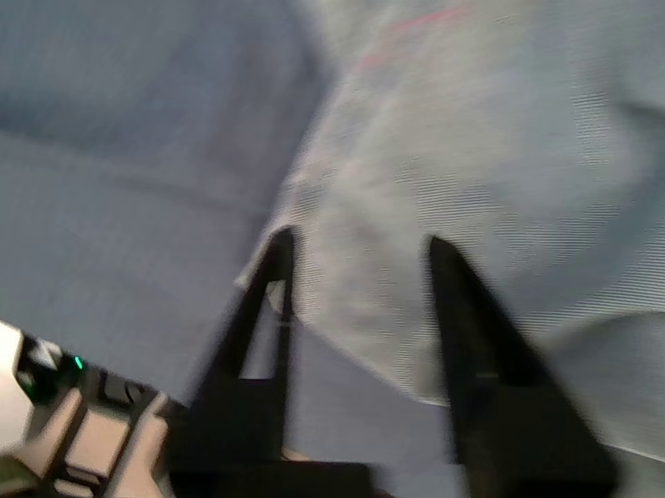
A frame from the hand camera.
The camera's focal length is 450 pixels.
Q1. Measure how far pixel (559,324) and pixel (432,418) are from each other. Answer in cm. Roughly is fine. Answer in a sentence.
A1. A string stretched from pixel (559,324) to pixel (432,418) would measure 9 cm.

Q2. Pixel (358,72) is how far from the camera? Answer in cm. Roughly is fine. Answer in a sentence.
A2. Pixel (358,72) is at a depth of 16 cm.

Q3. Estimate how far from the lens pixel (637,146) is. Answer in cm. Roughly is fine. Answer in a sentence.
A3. The range from the camera to pixel (637,146) is 16 cm.

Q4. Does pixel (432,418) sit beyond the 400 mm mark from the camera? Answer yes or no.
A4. no

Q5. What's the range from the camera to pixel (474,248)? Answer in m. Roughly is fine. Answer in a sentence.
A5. The z-distance from the camera to pixel (474,248) is 0.16 m.

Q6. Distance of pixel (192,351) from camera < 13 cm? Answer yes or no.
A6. no

